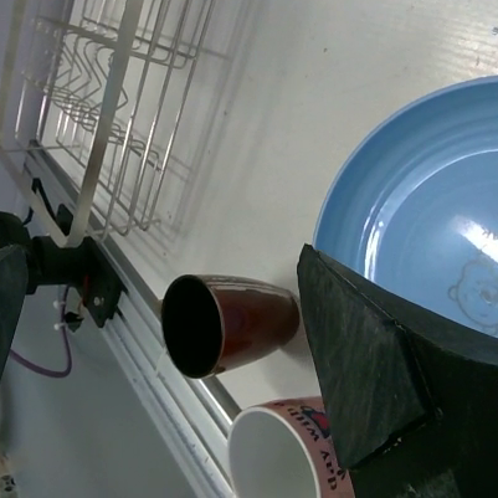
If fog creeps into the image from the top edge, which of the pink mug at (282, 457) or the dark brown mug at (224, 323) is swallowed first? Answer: the dark brown mug
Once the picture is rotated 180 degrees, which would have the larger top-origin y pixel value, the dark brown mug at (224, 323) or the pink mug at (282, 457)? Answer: the dark brown mug
